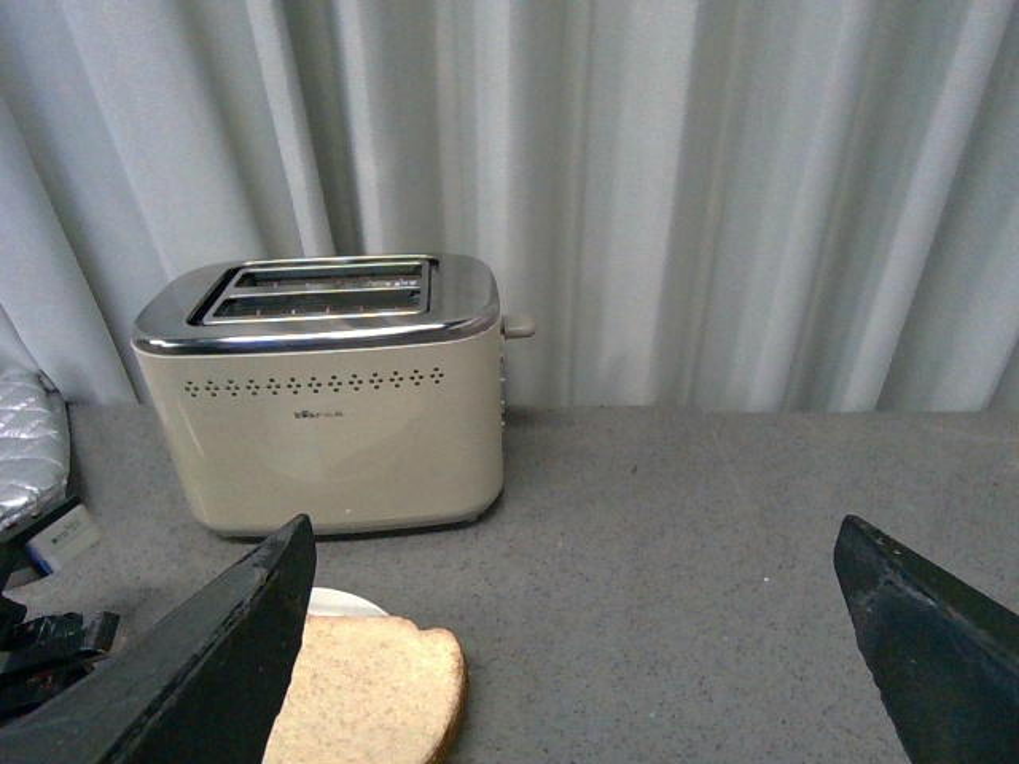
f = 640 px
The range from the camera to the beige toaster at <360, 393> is 42.4 centimeters.
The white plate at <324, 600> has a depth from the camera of 42.7 centimeters.
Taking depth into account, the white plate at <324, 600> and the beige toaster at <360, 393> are 14.3 centimeters apart.
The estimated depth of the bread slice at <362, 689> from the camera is 35.9 centimeters.
